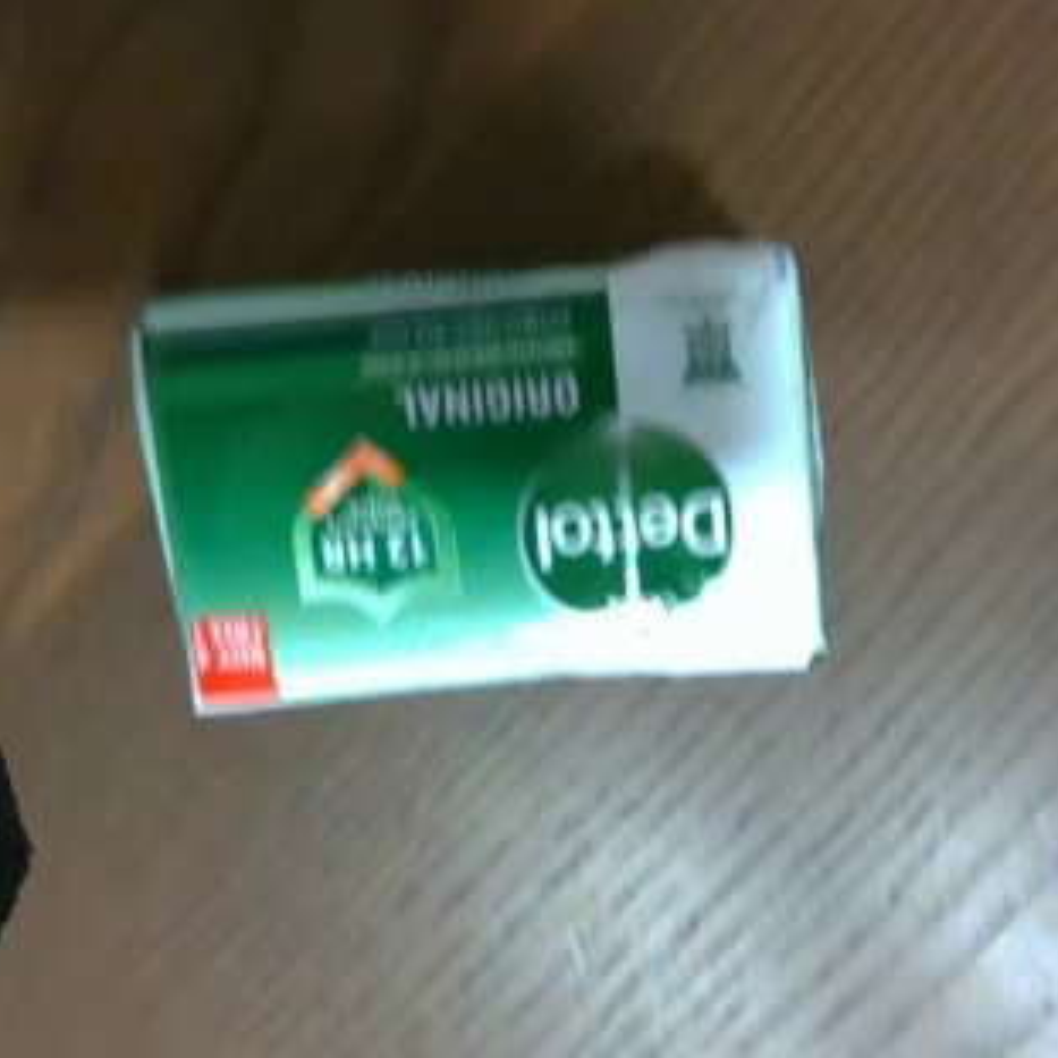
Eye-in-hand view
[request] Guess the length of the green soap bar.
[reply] 8.7 centimeters
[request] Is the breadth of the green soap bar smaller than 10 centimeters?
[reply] yes
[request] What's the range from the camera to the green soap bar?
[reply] 14.2 centimeters
